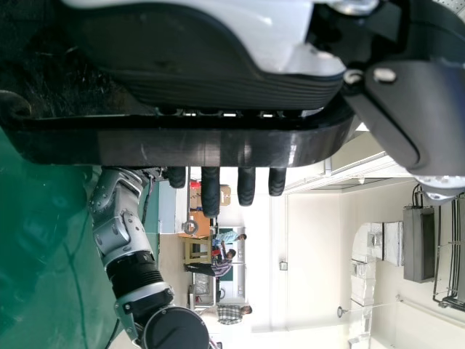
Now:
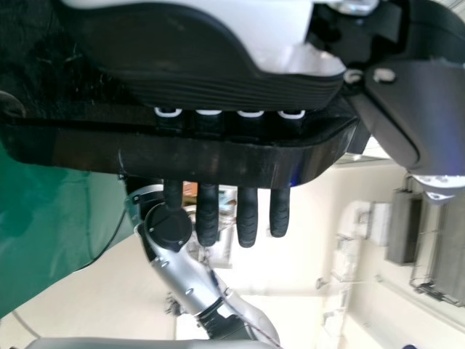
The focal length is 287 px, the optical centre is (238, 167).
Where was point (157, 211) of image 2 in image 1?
[158, 321]
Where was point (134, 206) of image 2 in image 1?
[130, 312]
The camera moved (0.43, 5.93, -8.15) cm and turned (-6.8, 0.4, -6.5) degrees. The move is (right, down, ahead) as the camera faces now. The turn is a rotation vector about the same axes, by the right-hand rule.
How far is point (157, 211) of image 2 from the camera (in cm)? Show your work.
In image 1: (158, 321)
Lens distortion: too large to triangulate
Estimated depth ≈ 36.3 cm
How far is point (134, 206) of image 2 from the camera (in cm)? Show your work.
In image 1: (130, 312)
Lens distortion: too large to triangulate
Estimated depth ≈ 37.5 cm
